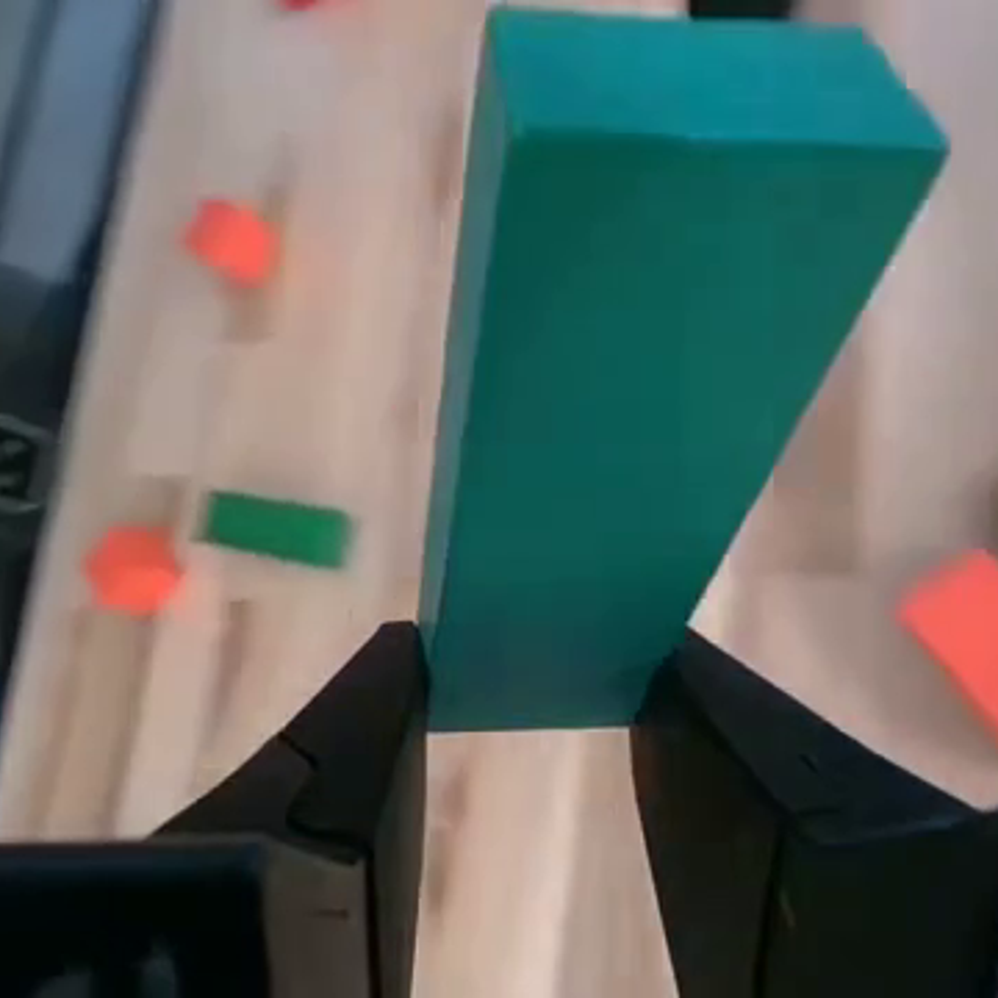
What's the grasp width for the red block at x=131, y=572? No need to be exact. Reply in plain English.
Answer:
I'd estimate 5 cm.
need distance the green bar block at x=292, y=530 to the red block at x=131, y=572
No need to be exact. Reply in plain English.
Answer:
I get 9 cm.
At what distance from the camera does the red block at x=131, y=572 appear? No need to be exact. Reply in plain English.
Answer:
43 cm, roughly.
